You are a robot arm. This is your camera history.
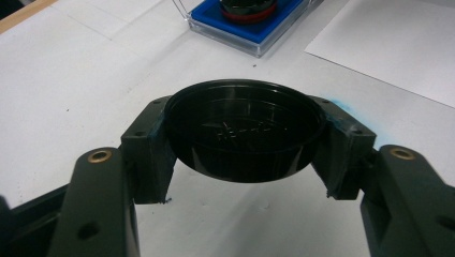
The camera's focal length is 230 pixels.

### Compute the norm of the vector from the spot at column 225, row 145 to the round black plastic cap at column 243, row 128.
roughly 0.013 m

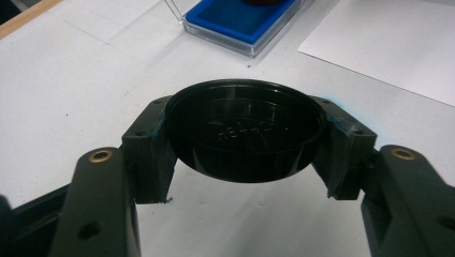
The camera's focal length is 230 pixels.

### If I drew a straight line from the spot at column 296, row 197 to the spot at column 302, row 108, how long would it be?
roughly 0.061 m

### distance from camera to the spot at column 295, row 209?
roughly 0.135 m

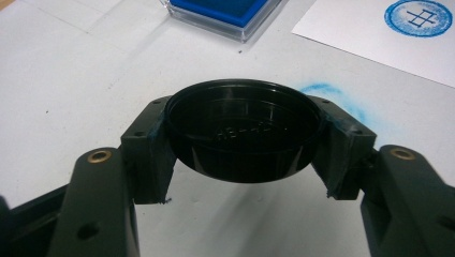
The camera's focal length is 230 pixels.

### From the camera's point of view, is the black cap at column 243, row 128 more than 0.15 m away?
no

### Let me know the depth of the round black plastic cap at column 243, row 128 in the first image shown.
roughly 0.105 m

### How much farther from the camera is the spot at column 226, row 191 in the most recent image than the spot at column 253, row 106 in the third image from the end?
0.025 m

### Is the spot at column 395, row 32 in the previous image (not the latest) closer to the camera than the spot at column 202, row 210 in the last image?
no

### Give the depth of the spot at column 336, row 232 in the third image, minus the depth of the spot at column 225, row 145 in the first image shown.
0.021 m

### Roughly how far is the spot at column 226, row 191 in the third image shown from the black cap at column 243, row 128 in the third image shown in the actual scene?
roughly 0.057 m

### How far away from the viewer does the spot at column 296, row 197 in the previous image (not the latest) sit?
roughly 0.138 m

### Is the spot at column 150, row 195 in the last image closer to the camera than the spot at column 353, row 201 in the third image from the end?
yes

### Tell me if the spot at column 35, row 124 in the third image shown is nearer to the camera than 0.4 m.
yes

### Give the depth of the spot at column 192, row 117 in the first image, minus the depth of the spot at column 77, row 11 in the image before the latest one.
-0.201 m

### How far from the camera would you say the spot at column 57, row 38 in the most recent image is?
roughly 0.240 m

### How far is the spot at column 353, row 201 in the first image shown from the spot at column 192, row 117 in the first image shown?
roughly 0.101 m

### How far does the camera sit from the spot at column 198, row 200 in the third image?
roughly 0.137 m

